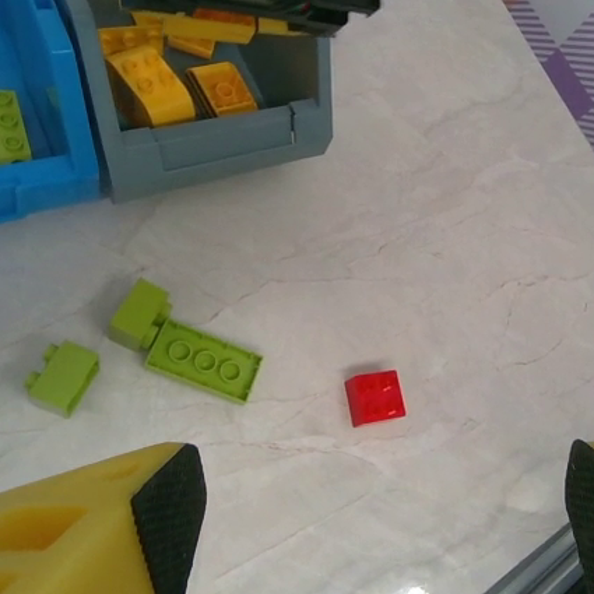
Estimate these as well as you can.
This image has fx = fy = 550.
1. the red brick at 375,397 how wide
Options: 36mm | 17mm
36mm
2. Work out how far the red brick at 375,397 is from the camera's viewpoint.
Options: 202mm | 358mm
358mm
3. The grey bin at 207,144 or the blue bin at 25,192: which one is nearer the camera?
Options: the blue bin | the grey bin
the blue bin
